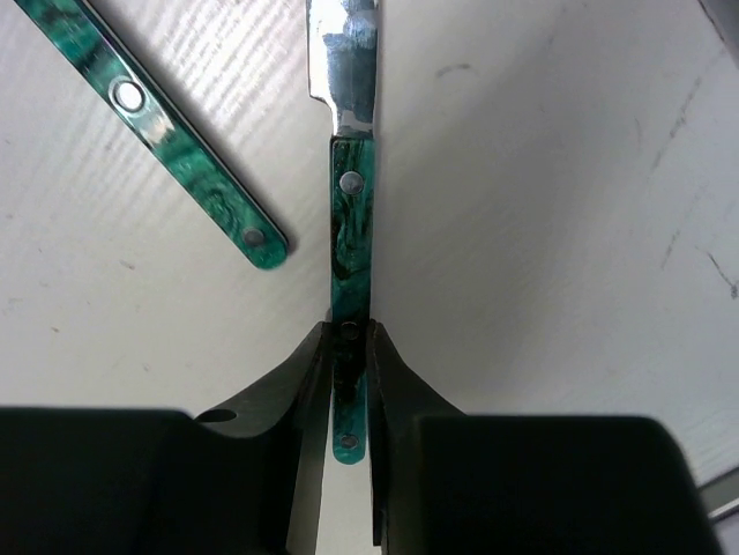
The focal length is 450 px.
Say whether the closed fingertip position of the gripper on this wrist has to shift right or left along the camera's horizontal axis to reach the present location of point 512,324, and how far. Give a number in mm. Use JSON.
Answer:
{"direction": "right", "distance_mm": 55}

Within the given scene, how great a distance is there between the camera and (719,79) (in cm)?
12.0

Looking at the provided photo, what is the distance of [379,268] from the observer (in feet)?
0.468

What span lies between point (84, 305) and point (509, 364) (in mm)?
146

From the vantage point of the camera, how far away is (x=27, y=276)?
0.141 meters

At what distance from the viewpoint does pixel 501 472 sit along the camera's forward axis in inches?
1.24

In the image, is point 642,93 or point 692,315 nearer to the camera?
point 642,93

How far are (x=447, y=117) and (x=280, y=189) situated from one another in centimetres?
5.1

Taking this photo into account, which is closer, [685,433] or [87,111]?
[87,111]

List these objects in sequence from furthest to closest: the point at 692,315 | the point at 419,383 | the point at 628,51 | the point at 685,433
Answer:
1. the point at 685,433
2. the point at 692,315
3. the point at 628,51
4. the point at 419,383

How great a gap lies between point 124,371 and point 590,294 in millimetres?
163

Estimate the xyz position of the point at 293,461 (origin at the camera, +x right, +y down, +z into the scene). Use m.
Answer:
(-0.012, 0.027, 0.068)

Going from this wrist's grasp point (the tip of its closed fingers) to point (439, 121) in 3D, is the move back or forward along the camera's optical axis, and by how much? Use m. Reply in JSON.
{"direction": "back", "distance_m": 0.027}

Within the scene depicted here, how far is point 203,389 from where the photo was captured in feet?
0.536

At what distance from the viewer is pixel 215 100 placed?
0.390 ft

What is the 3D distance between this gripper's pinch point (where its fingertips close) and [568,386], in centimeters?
8.5

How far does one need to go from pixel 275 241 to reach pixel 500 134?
0.070 meters

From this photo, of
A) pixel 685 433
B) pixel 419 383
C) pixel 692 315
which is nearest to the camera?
pixel 419 383

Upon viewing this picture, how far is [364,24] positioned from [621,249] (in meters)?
0.101

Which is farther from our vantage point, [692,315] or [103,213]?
[692,315]

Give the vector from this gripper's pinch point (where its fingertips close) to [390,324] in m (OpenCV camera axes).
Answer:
(0.013, -0.003, 0.003)

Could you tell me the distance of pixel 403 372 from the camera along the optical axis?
0.100m

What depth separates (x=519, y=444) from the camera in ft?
0.107

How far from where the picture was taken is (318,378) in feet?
0.329

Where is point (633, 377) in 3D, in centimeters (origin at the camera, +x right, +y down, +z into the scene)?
(9.8, 3.4, 16.6)

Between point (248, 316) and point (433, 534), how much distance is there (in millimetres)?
128

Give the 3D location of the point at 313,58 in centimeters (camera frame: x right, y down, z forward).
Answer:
(-1.4, -5.6, 11.2)
